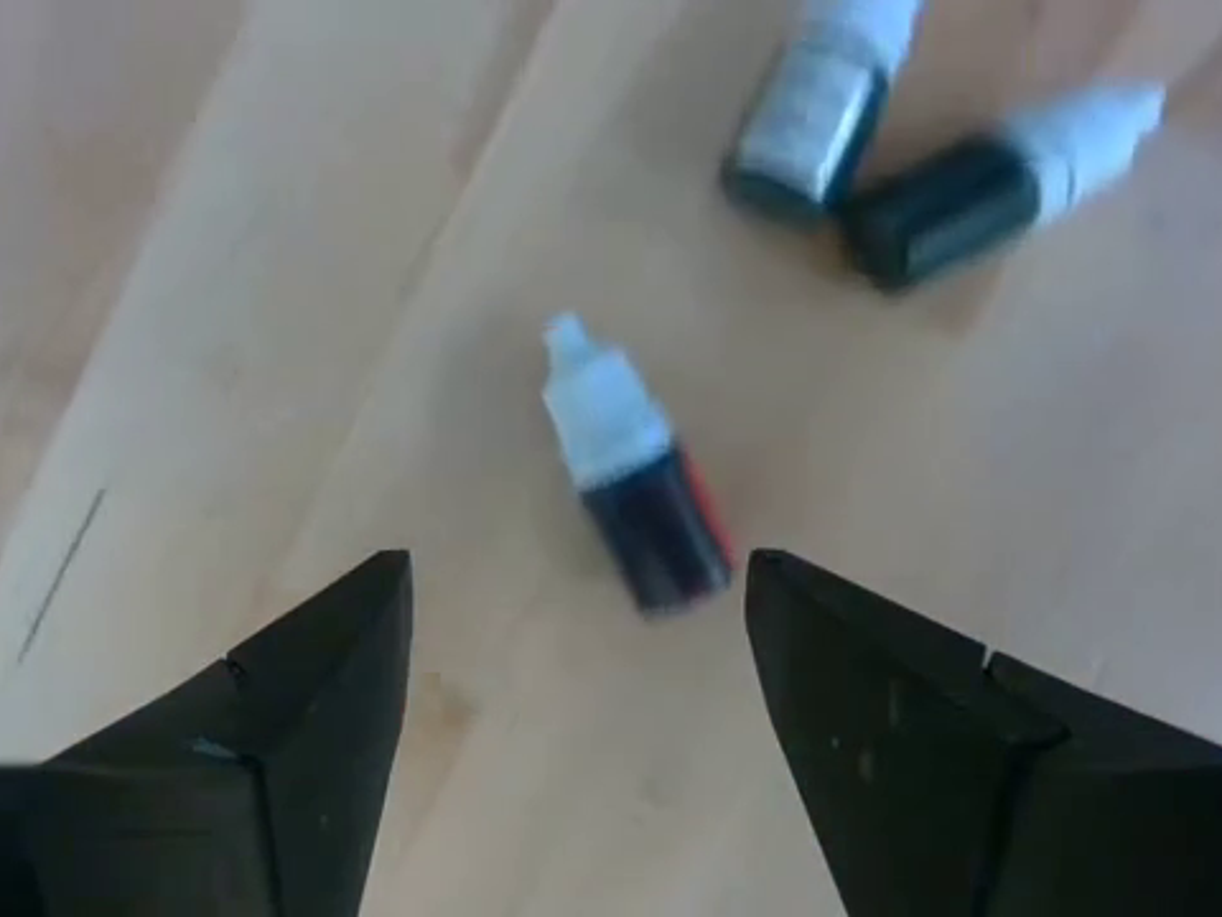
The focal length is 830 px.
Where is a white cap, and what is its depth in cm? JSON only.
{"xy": [1078, 138], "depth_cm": 12.3}
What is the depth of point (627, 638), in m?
0.144
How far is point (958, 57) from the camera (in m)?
0.137
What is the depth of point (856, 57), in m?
0.121
